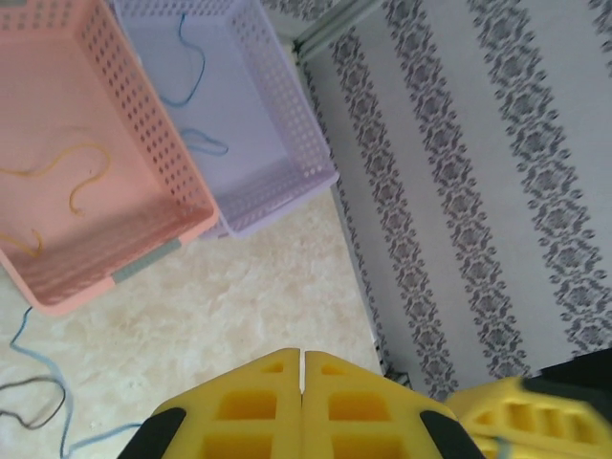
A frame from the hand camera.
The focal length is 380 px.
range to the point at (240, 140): 60.2 centimeters.
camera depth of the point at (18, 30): 39.9 centimeters.
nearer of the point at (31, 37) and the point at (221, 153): The point at (31, 37).
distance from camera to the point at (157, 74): 52.2 centimeters.
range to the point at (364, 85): 73.9 centimeters.
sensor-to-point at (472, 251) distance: 65.0 centimeters.
